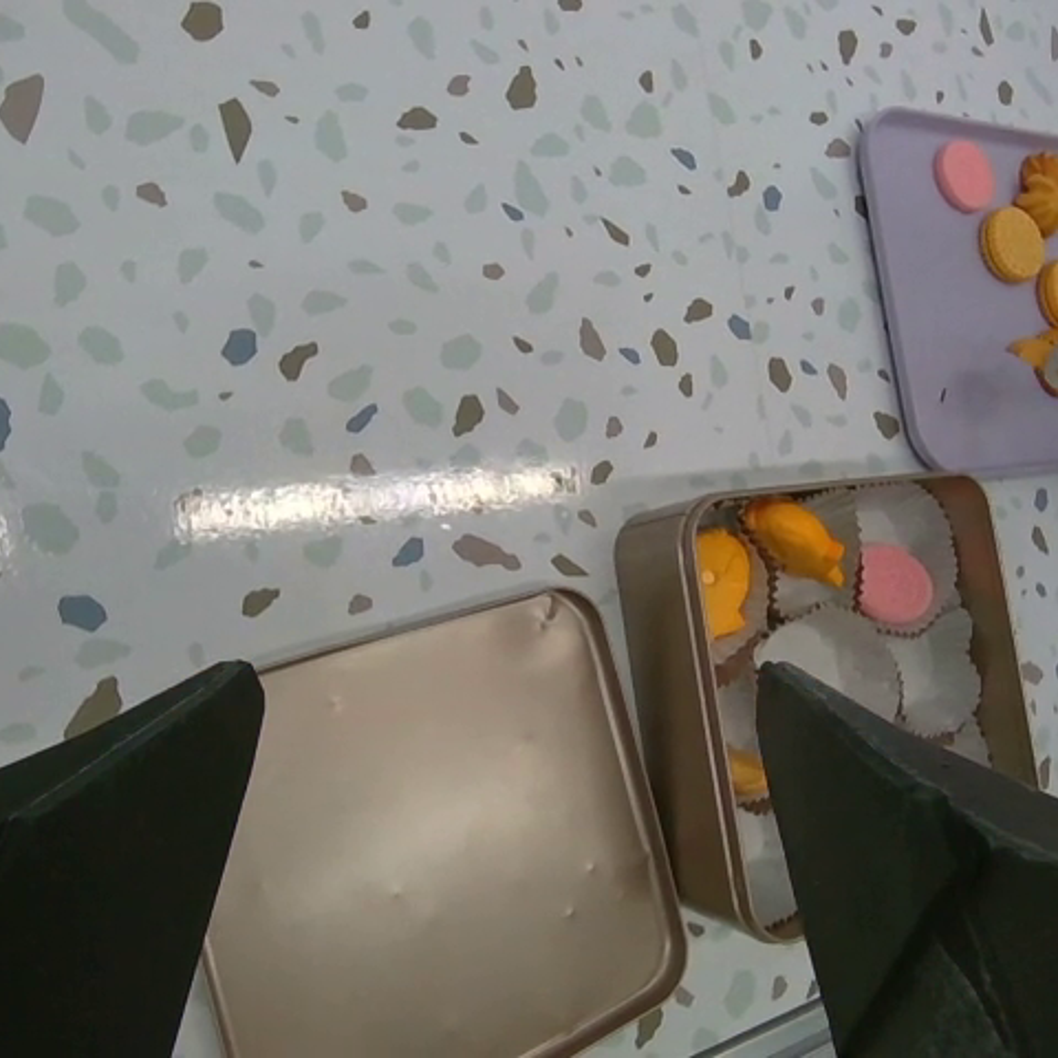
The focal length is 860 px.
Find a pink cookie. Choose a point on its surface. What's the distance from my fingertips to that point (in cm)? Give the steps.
Where the fingertips would meet: at (504, 678), depth ≈ 14.8 cm
Pink cookie: at (962, 166), depth ≈ 52.2 cm
Forward = object depth − fingertip depth = 52.2 − 14.8 = 37.4 cm
Right of the fingertips ≈ 26.0 cm
Down from the fingertips ≈ -25.1 cm
Straight-line distance = √(forward² + right² + down²) = √(37.4² + 26.0² + (-25.1)²) = 52.0 cm
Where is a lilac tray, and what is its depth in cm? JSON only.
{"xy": [981, 417], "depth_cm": 50.9}
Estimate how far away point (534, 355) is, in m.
0.387
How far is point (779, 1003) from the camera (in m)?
0.400
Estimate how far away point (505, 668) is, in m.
0.360
